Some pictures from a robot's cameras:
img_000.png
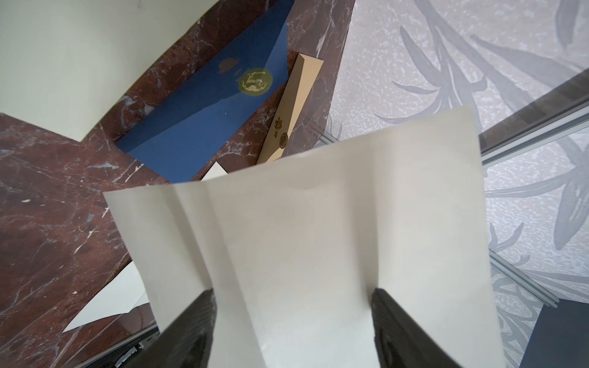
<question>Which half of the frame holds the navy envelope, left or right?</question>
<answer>Left</answer>
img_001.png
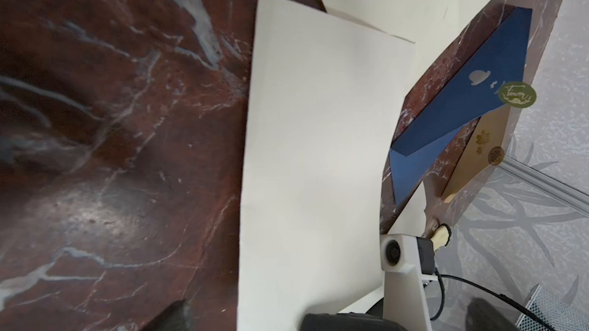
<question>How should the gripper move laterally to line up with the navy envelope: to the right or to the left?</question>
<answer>Right</answer>
